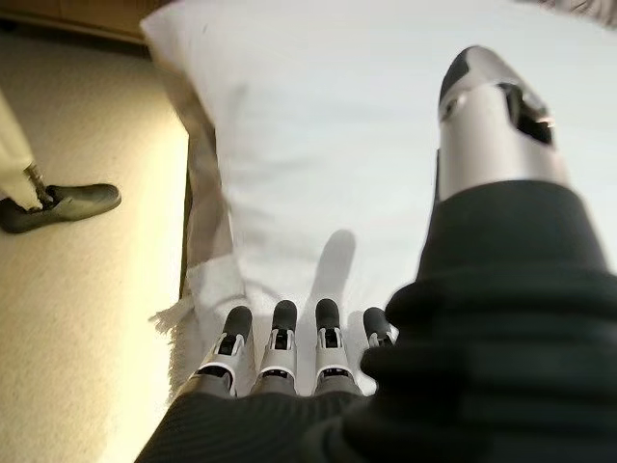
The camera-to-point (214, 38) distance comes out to 29.1 cm.
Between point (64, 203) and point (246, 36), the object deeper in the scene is point (64, 203).
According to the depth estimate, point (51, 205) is 50.5 cm from the camera.
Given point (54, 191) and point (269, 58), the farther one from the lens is point (54, 191).
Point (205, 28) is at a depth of 29.9 cm.
